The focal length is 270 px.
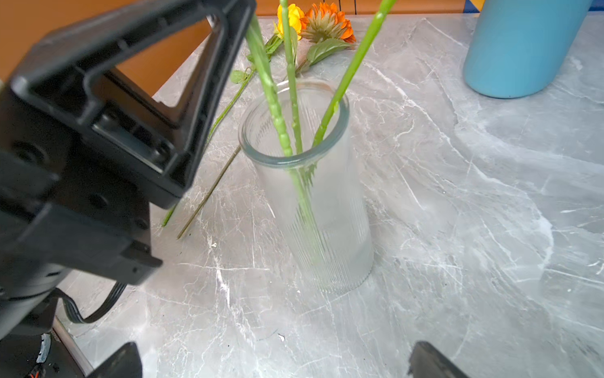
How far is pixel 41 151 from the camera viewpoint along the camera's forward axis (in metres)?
0.076

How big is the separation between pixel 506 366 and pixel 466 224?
4.89 inches

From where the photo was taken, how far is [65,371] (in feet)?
1.014

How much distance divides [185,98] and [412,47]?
0.470 metres

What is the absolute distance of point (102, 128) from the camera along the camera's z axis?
0.092 m

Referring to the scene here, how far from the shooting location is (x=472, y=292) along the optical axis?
27.3 centimetres

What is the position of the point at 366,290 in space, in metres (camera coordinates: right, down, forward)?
(0.066, 0.101, 0.293)

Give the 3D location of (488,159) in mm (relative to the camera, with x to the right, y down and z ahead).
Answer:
(216, -32, 344)

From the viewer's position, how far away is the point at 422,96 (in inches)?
16.61

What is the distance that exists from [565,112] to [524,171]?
0.313 ft

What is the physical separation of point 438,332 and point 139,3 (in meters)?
0.309

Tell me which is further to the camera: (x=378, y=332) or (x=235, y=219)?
(x=235, y=219)

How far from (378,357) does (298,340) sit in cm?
7.8

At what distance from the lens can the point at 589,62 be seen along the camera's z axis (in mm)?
385

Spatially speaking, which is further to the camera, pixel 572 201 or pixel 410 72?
pixel 410 72

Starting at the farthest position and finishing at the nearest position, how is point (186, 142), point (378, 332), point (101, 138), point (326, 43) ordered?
1. point (326, 43)
2. point (378, 332)
3. point (186, 142)
4. point (101, 138)

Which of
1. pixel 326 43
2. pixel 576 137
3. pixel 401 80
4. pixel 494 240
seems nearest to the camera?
pixel 494 240

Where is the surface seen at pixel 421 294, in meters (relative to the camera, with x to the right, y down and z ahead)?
(0.117, 0.098, 0.281)

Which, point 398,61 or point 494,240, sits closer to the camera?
point 494,240

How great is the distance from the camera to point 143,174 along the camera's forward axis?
0.106 m

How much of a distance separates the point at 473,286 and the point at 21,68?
342 mm

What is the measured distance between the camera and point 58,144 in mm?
82

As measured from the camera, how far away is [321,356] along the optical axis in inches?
10.59
